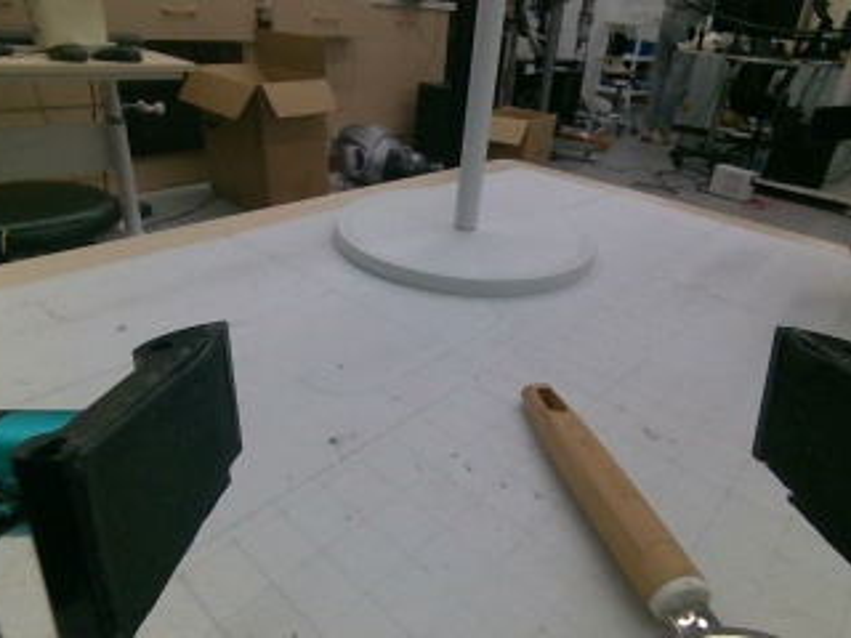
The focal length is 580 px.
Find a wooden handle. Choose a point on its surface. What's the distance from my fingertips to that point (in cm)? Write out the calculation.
Where the fingertips would meet: pixel (491, 351), depth ≈ 11.2 cm
Wooden handle: pixel (610, 501), depth ≈ 20.2 cm
Forward = object depth - fingertip depth = 20.2 - 11.2 = 9.0 cm
Right of the fingertips ≈ 5.0 cm
Down from the fingertips ≈ 5.8 cm
Straight-line distance = √(forward² + right² + down²) = √(9.0² + 5.0² + 5.8²) = 11.8 cm
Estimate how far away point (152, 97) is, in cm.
234.2
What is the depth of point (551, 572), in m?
0.196
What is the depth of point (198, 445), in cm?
7.8
